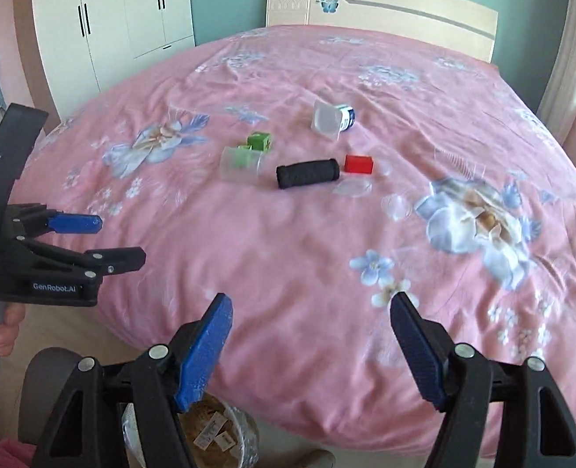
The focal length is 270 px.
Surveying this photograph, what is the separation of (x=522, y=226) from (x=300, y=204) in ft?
1.157

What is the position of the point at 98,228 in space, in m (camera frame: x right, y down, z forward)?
(-0.191, -0.004, 0.222)

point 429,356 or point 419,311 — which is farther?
point 419,311

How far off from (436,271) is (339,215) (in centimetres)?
13.4

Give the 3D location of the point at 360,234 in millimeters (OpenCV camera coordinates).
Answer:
(83, 0, 301)

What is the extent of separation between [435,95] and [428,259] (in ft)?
2.113

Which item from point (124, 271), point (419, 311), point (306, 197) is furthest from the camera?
point (306, 197)

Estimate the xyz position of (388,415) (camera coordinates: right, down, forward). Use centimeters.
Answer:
(9.2, 17.6, 20.3)

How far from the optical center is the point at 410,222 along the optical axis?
1.017 feet

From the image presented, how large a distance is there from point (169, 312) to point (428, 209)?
0.346 m

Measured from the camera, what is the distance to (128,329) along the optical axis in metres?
0.298

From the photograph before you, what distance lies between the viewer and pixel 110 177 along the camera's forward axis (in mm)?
408

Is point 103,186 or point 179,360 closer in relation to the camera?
point 179,360

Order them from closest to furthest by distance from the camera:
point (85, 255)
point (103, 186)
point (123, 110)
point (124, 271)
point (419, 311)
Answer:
point (85, 255) < point (124, 271) < point (419, 311) < point (103, 186) < point (123, 110)

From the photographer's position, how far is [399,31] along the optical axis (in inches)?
56.00

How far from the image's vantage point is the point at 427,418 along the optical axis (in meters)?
0.189

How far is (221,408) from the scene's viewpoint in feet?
1.871

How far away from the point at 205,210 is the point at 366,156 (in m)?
0.266

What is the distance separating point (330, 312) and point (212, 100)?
0.580 meters

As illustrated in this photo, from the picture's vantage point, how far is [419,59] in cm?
102.0

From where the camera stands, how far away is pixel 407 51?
1.128m

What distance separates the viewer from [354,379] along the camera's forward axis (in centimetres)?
21.8

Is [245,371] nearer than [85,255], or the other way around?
[85,255]
